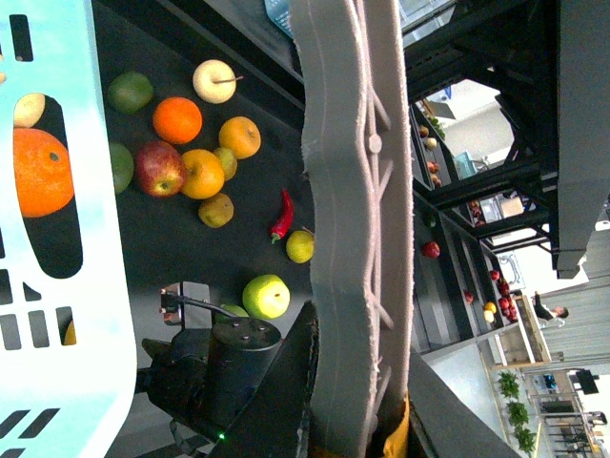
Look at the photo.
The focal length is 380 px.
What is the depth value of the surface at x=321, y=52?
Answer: 6.4 centimeters
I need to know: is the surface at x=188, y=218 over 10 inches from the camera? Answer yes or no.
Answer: Yes
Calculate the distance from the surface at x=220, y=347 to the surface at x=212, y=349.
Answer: 1.2 centimeters
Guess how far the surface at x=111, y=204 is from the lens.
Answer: 22.0 centimeters
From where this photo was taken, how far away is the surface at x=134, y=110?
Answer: 58.5 centimeters
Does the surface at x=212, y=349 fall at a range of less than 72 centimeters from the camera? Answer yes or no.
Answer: Yes
